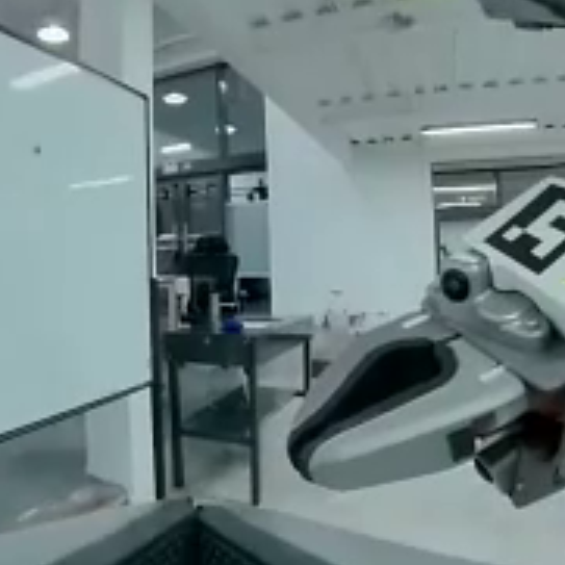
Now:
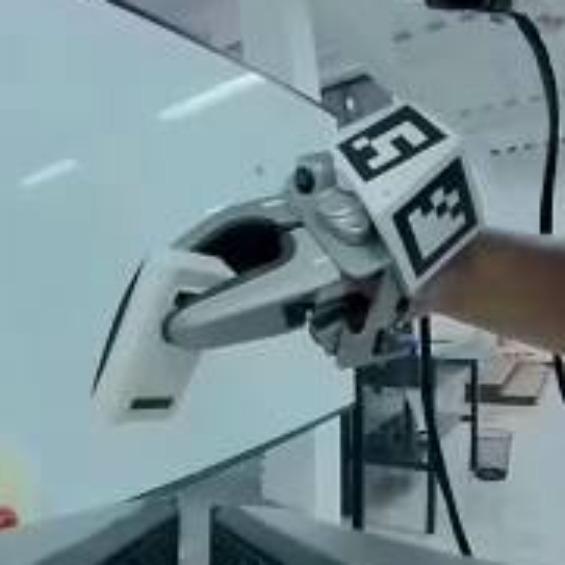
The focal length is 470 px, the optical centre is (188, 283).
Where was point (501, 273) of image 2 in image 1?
moved
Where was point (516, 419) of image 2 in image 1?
hidden
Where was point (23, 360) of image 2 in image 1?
out of view
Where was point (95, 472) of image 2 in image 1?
out of view
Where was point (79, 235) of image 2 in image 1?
out of view
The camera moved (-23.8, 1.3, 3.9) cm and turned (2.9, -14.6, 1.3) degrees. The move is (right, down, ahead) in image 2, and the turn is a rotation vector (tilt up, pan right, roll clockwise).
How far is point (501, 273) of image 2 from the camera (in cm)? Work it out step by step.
Match in image 1: it moved, so can't triangulate
Depth ~ 30.4 cm
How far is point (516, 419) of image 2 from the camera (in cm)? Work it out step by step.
Match in image 1: hidden, so can't triangulate
Depth ~ 318.2 cm
